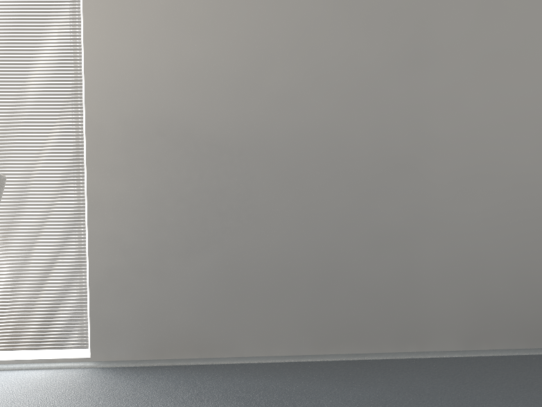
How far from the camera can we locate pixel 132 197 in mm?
3503

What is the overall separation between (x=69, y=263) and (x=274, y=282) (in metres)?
1.20

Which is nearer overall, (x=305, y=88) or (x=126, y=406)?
(x=126, y=406)

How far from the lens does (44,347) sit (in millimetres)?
3529

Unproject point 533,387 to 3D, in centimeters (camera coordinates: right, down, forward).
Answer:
(127, 89, 303)

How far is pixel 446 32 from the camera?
3.66m

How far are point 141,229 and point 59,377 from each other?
3.00 feet

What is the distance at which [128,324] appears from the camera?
3.50 metres

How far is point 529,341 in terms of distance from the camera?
12.1ft

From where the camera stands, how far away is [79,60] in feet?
11.6

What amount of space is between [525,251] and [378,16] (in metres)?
1.63

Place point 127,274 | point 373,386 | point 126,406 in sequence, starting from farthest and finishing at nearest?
point 127,274 → point 373,386 → point 126,406

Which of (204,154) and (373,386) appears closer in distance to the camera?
(373,386)

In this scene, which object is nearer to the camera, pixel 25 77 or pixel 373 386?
pixel 373 386

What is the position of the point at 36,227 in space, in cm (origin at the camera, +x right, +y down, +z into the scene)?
(-137, 14, 352)

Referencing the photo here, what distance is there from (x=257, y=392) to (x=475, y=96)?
211 cm

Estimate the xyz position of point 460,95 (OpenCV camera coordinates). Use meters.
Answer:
(1.11, -0.63, 3.66)

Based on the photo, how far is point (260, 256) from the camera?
140 inches

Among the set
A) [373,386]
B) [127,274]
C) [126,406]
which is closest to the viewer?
[126,406]

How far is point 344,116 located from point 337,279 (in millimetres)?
946

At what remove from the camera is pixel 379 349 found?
362cm

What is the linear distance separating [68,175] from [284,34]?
150cm

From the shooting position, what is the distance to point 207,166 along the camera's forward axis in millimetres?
3538
